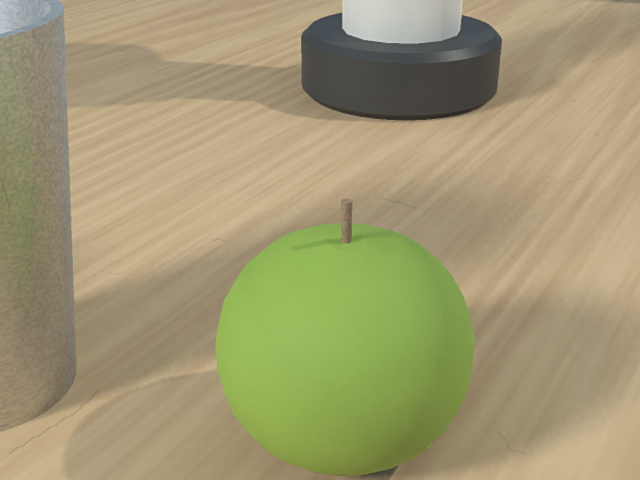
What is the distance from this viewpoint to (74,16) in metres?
0.65

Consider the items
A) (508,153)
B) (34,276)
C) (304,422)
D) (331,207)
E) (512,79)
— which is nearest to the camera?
(304,422)

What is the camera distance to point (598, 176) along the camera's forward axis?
14.64 inches

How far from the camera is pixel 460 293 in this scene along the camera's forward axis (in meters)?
0.20

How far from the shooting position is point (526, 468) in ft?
0.69

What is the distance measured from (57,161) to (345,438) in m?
0.10

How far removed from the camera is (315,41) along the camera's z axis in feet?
1.47

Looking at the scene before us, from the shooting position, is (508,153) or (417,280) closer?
(417,280)

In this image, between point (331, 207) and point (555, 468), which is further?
point (331, 207)

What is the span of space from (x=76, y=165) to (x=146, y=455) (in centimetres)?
20.2

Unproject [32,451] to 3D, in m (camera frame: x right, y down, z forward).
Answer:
(-0.073, 0.054, 0.215)

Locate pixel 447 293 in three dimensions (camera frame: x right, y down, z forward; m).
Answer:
(0.029, 0.012, 0.191)

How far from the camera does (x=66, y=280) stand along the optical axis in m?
0.22

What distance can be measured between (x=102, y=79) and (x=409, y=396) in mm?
377

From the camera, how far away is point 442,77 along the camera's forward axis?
0.42 meters

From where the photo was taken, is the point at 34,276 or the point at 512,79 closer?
the point at 34,276

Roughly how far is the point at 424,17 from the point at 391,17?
0.055 feet

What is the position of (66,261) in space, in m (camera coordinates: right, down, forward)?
(-0.066, 0.006, 0.221)

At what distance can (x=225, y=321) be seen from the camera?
0.19 metres

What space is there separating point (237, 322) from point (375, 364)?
0.110ft

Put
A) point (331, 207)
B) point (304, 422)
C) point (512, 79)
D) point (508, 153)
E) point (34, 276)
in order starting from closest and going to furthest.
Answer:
point (304, 422) < point (34, 276) < point (331, 207) < point (508, 153) < point (512, 79)

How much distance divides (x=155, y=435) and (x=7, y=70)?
0.323 feet

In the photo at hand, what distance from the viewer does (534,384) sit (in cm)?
24.0
